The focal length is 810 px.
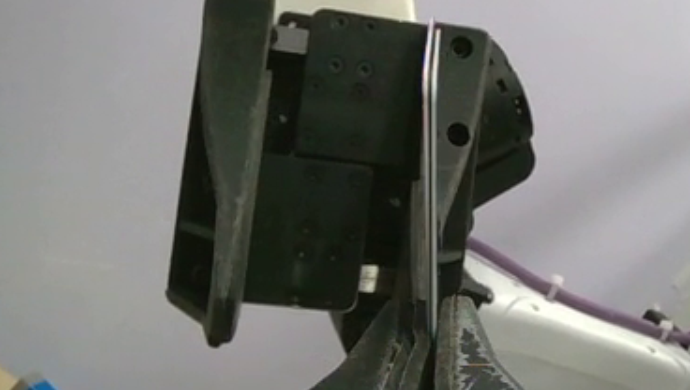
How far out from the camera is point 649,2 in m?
0.769

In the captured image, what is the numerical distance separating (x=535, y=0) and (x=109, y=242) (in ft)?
1.459

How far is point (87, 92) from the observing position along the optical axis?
2.337 ft

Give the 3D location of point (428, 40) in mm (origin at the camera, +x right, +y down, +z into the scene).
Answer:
(28, -52, 268)

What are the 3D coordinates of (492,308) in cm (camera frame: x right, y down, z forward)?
(7.6, 5.8, 40.6)

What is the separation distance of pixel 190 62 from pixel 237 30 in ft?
1.519

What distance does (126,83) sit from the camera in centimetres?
71.2

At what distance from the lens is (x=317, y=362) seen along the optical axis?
76.9 cm

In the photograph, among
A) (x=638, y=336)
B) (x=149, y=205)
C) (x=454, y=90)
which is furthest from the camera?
(x=149, y=205)

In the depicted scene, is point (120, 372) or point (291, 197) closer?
point (291, 197)

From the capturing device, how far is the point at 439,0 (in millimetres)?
738

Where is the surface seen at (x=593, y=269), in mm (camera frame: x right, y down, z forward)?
(263, 78, 824)

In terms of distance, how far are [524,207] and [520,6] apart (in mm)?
198

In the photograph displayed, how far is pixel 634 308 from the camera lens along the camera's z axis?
2.766 ft

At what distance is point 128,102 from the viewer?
0.715 m

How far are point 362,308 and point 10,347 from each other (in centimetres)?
56.7

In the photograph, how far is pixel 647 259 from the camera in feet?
2.735

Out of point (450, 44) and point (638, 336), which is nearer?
point (450, 44)

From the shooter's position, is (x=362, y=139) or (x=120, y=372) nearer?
(x=362, y=139)

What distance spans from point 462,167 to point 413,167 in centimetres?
2.5

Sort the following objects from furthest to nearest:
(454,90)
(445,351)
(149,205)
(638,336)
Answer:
1. (149,205)
2. (638,336)
3. (454,90)
4. (445,351)

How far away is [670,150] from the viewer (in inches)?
31.83

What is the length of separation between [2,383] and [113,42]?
0.978 ft
